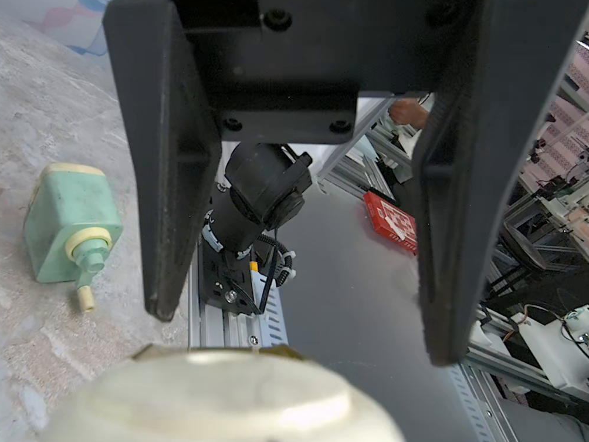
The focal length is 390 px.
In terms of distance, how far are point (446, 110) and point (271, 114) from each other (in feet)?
0.178

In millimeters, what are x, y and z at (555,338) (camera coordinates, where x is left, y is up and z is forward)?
(-528, -231, 935)

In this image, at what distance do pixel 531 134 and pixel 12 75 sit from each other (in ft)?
1.728

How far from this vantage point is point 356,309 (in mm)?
612

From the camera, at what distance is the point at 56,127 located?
0.420m

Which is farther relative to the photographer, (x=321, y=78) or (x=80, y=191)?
(x=80, y=191)

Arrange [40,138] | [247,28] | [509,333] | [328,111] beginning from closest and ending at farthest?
1. [247,28]
2. [328,111]
3. [40,138]
4. [509,333]

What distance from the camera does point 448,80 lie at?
0.119 m

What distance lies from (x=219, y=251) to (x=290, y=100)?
343 mm

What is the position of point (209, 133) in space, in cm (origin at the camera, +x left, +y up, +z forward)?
(3.1, 2.9, 14.0)

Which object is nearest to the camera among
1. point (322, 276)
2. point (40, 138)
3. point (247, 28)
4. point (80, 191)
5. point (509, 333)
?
point (247, 28)

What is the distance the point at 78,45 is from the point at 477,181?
66.9 cm

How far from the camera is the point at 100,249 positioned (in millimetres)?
282

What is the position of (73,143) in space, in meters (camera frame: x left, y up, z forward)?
(0.259, 0.085, 0.424)

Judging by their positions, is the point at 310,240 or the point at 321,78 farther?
the point at 310,240

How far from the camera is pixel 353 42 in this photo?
117 mm

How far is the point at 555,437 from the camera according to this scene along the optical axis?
85.5cm

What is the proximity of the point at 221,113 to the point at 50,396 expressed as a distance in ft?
0.799

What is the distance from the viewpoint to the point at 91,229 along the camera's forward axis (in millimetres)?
276

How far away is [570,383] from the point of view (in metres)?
0.900

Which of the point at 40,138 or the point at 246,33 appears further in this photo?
the point at 40,138

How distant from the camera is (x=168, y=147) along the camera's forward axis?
0.099m

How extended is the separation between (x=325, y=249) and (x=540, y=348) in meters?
0.564
